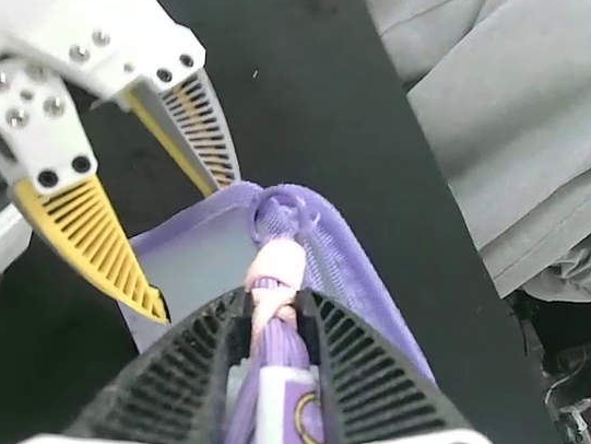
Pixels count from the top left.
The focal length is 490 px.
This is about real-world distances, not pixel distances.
The spot at (x=387, y=95) and the spot at (x=6, y=158) sit about 511 millimetres from each other.
Relative to the camera, the spot at (x=444, y=193) sits at a depth of 569 millimetres.
From the camera, the spot at (x=6, y=158) is more distant than the spot at (x=341, y=389) by 61 millimetres.
The distance from the camera to the spot at (x=387, y=95) comes out to 605 millimetres.
In camera coordinates, the spot at (x=262, y=415) has a depth of 96 millimetres.
Relative to the camera, the spot at (x=444, y=348) sits at a depth of 475 millimetres.
The distance from the camera to the spot at (x=214, y=425) is 91 millimetres.
The distance from the spot at (x=444, y=193) to the spot at (x=444, y=348) is 184 millimetres.
